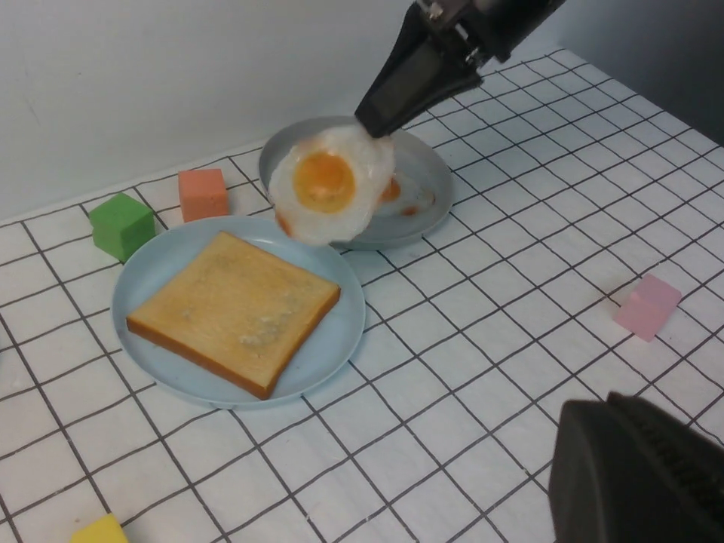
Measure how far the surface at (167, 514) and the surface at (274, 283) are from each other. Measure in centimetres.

about 18.9 cm

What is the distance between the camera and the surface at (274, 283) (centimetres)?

about 52.5 cm

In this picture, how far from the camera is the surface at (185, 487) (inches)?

about 16.6 in

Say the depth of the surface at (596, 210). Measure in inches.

about 27.9 in

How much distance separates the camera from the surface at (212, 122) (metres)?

about 0.631 m

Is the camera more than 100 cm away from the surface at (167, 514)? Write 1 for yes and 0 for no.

0

